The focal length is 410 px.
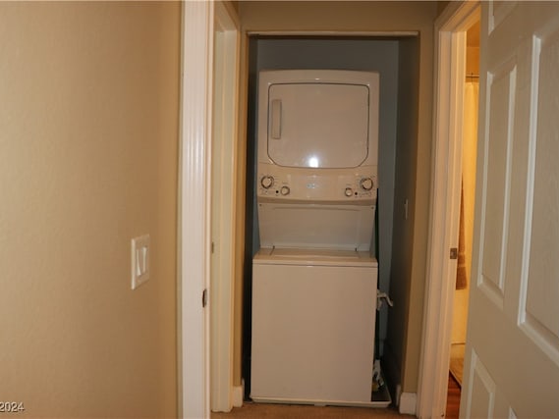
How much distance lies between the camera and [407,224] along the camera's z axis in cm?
224

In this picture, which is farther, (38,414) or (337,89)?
(337,89)

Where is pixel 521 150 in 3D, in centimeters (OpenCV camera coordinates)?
(52, -13, 87)

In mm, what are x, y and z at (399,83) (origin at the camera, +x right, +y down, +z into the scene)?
(790, -829, 2665)

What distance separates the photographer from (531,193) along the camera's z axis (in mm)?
821

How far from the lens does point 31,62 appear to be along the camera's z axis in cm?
54

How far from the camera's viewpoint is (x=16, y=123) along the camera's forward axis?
1.67ft

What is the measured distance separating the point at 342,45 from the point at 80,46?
8.07 ft

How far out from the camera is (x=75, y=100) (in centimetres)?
64

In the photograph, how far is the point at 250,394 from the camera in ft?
7.57

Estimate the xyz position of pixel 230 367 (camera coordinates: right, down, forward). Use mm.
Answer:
(-260, 836, 2145)

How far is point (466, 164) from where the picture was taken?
2.77 m

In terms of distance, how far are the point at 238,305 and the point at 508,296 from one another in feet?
4.91

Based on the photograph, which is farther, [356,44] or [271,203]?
[356,44]

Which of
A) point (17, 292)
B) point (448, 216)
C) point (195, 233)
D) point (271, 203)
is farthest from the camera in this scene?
point (271, 203)

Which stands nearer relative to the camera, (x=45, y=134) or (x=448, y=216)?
(x=45, y=134)

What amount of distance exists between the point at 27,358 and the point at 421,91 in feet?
6.40

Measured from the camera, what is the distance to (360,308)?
216 cm

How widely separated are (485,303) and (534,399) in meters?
0.32

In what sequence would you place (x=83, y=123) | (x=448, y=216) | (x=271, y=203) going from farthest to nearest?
1. (x=271, y=203)
2. (x=448, y=216)
3. (x=83, y=123)

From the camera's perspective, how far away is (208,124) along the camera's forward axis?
1.11 m

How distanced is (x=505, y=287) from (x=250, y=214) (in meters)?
1.86

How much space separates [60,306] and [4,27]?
39cm
